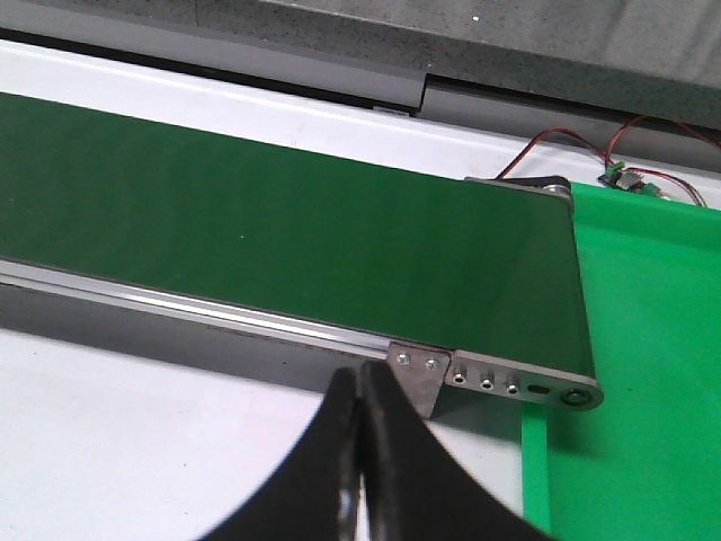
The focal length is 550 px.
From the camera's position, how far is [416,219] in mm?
367

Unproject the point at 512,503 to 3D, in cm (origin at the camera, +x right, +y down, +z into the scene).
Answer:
(8.7, 13.8, 31.4)

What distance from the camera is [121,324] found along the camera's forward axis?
36.7 cm

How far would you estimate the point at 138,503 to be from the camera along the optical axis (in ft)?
0.97

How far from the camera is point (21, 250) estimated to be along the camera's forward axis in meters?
0.31

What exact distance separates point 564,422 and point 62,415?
30.2 cm

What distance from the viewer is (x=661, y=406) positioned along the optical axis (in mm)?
363

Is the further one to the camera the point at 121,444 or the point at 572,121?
the point at 572,121

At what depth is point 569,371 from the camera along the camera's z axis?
0.29 meters

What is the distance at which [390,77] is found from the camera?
558 millimetres

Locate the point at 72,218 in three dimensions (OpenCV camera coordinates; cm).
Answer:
(-17.1, -2.4, 33.6)

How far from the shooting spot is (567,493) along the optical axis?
31.8cm

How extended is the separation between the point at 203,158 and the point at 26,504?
22.9cm

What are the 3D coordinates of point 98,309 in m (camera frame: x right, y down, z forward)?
(-0.172, 0.035, 0.372)

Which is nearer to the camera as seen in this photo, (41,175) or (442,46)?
(41,175)

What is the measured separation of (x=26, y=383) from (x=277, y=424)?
153 mm

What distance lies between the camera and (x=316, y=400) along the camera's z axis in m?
0.35

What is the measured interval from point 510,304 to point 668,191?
29.8cm

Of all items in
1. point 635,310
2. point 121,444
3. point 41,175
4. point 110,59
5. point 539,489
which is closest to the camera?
point 539,489

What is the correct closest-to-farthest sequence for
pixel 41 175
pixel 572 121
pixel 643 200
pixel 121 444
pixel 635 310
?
pixel 121 444 → pixel 41 175 → pixel 635 310 → pixel 643 200 → pixel 572 121

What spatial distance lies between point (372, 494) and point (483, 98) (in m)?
0.52

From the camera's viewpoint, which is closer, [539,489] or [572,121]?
[539,489]

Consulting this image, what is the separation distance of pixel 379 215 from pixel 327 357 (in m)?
0.10
